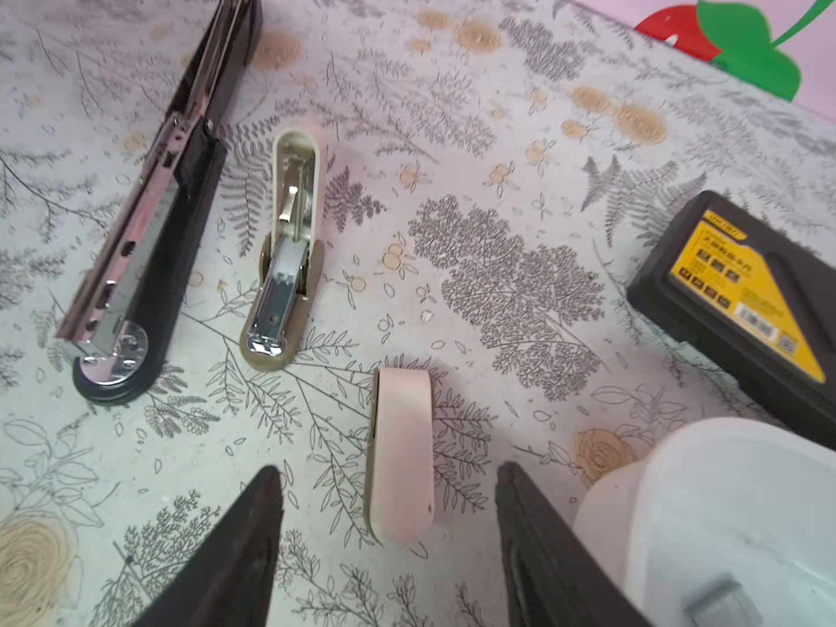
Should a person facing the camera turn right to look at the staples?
No.
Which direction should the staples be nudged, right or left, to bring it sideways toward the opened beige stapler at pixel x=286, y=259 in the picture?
Left.
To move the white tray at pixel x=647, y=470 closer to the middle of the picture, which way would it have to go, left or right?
Left.
